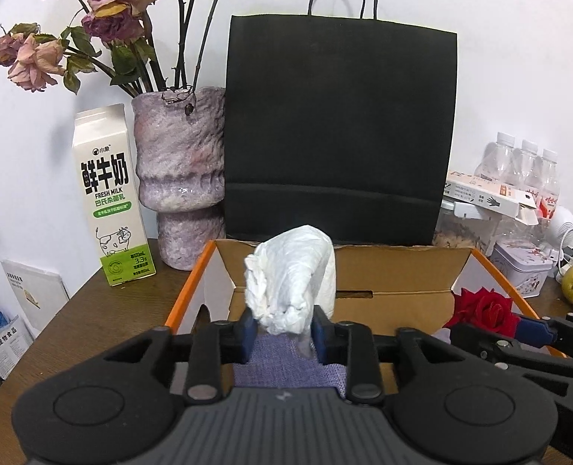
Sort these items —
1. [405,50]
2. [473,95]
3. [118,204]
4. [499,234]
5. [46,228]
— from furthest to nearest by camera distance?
[46,228]
[499,234]
[473,95]
[118,204]
[405,50]

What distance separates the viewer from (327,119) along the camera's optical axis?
0.903 ft

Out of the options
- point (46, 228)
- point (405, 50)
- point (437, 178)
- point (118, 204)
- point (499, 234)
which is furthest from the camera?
point (46, 228)

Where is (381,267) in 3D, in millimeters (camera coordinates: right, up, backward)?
(113, -41, -315)

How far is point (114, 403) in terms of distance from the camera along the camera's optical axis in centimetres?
4.5

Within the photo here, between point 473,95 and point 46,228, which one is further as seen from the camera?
point 46,228

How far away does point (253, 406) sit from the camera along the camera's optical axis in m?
0.053

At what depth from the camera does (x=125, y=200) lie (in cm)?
30.2

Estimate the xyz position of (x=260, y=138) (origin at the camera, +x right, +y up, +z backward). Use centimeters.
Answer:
(-2.8, 10.2, -29.1)

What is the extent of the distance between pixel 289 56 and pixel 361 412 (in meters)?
0.302

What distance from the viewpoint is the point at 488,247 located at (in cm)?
35.3

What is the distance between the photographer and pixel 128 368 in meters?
0.061

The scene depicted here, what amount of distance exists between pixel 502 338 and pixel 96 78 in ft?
2.062

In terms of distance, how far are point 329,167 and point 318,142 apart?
0.098 feet

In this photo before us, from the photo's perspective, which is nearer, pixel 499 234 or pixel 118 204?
pixel 118 204

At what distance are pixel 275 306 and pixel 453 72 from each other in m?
0.291

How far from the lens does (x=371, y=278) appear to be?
1.060 ft

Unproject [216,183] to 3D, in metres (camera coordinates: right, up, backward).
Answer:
(-0.084, 0.060, -0.329)

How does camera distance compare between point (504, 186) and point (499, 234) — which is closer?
point (504, 186)

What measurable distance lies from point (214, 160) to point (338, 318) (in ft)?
0.762

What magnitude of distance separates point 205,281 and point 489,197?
335mm

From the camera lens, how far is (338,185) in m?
0.302

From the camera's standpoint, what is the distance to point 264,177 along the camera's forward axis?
0.308m
